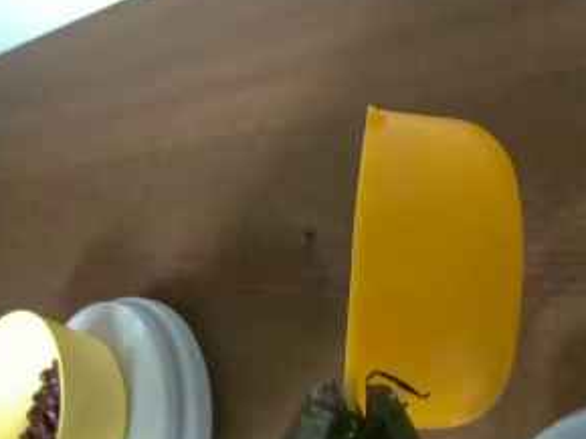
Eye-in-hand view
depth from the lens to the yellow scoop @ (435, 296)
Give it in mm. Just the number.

107

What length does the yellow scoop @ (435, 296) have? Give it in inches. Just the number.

2.2

